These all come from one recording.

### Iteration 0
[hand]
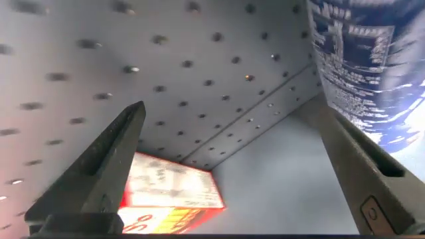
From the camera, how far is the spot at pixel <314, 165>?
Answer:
199 mm
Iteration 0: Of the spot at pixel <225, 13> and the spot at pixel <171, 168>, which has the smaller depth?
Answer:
the spot at pixel <225, 13>

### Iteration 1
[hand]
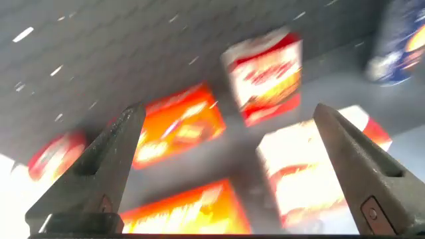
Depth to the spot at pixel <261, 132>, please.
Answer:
382 mm
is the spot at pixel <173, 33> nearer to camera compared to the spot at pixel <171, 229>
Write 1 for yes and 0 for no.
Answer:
0
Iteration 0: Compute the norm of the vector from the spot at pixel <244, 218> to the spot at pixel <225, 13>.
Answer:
184 mm
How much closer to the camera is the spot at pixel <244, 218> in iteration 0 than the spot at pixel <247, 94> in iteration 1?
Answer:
126 mm

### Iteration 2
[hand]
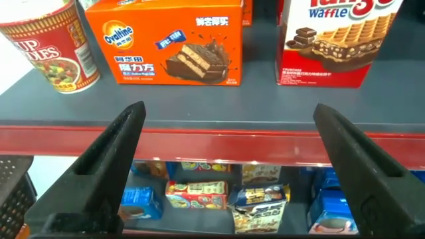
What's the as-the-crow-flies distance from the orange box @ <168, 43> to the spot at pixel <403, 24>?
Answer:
387 mm
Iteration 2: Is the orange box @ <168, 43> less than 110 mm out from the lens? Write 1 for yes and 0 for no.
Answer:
0
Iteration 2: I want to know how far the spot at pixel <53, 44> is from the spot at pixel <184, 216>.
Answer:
475 mm

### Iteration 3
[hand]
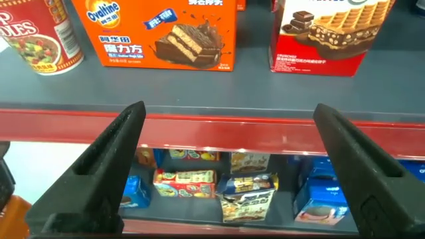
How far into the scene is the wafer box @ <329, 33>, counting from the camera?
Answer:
217 mm
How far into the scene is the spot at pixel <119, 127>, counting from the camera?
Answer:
99 mm
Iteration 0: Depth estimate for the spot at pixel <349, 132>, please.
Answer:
96 mm
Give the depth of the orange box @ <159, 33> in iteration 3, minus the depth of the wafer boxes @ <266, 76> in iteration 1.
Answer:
-87 mm
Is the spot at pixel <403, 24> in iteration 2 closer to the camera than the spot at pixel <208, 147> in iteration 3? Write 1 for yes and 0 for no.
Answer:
0
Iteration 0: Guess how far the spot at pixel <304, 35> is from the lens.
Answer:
158 mm
